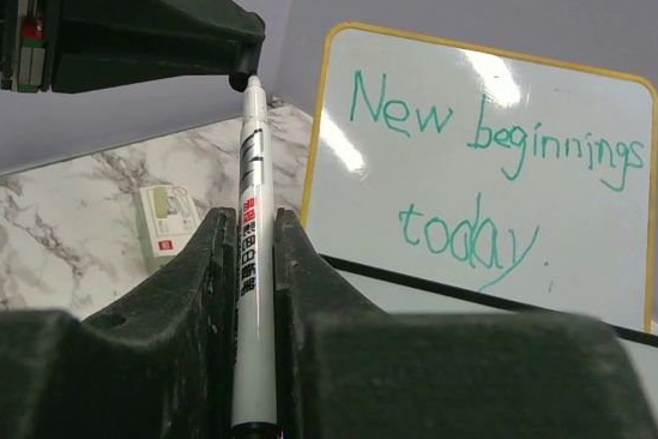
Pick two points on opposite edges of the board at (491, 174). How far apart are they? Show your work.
Actual span ≈ 34.5 cm
Opposite edges: (311, 139), (654, 206)
Span in pixels = √((654 − 311)² + (206 − 139)²) = 349 px
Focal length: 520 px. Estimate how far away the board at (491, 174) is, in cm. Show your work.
Depth = focal length × actual span ÷ span in pixels = 520 × 34.5 ÷ 349 = 51.4 cm
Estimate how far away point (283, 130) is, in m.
0.81
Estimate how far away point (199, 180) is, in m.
0.65
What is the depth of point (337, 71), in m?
0.49
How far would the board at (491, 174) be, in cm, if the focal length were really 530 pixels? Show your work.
Depth = focal length × actual span ÷ span in pixels = 530 × 34.5 ÷ 349 = 52.4 cm
